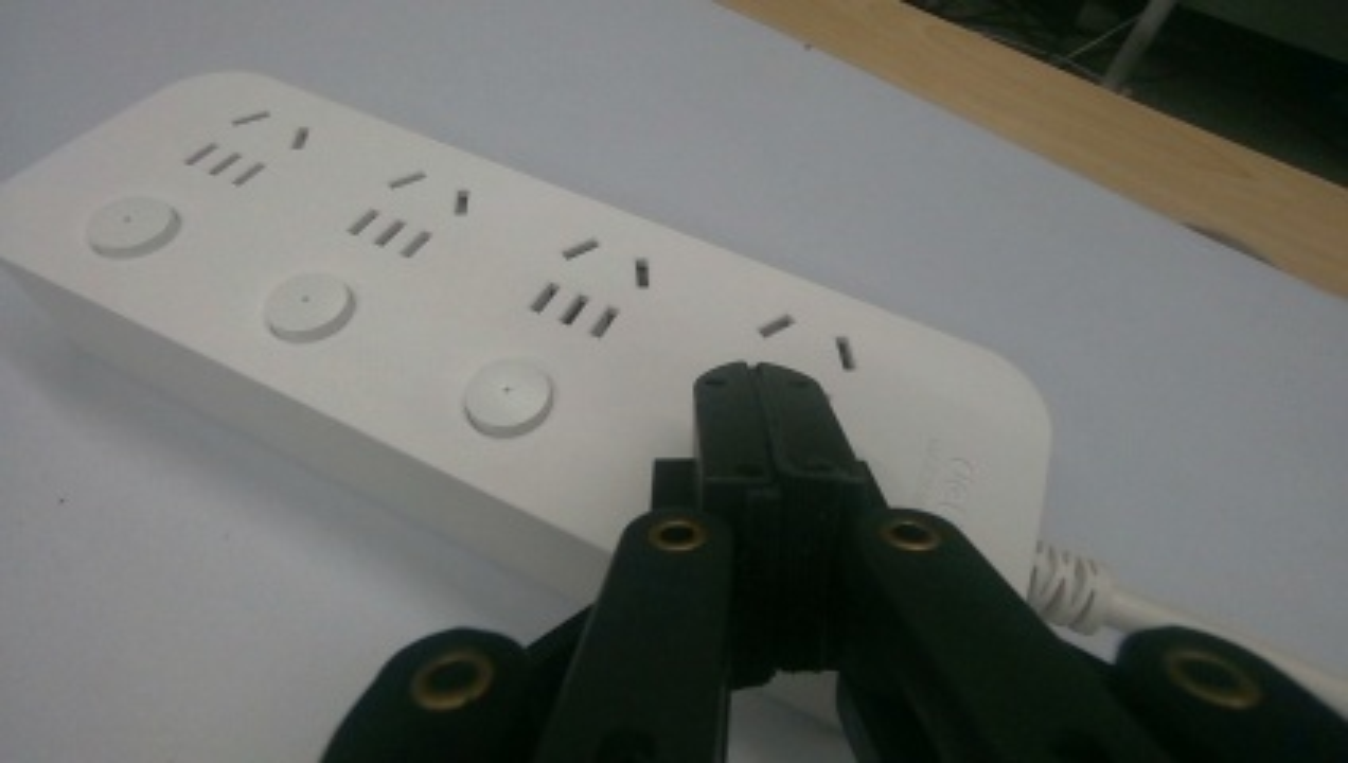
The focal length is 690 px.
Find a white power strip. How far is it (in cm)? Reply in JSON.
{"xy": [424, 316], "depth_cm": 12.2}
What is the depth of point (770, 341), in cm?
12.3
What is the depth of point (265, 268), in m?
0.126
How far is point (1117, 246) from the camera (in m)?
0.192
